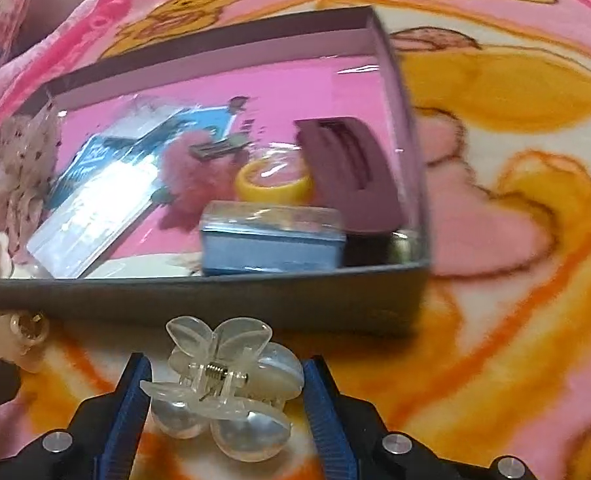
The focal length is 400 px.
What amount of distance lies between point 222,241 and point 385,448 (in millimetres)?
77

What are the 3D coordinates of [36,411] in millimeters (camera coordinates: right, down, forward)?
(-108, 73, 133)

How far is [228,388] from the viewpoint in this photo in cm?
10.6

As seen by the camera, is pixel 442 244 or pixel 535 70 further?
pixel 535 70

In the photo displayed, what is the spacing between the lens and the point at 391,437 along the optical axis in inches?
3.00

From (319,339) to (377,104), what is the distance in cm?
15.1

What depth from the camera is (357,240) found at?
0.455ft

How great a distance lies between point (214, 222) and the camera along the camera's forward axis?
123 millimetres

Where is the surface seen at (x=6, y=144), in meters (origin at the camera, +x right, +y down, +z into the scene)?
(-0.198, -0.072, 0.223)

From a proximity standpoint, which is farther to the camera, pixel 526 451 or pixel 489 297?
pixel 489 297

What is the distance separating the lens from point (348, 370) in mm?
133

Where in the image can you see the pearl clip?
(224, 393)

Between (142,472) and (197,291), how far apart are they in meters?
0.067

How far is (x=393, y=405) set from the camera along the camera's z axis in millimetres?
122

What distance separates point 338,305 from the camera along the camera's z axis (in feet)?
0.414

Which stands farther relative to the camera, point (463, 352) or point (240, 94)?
point (240, 94)

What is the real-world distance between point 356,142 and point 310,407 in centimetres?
11.2

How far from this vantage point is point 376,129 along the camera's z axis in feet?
0.696
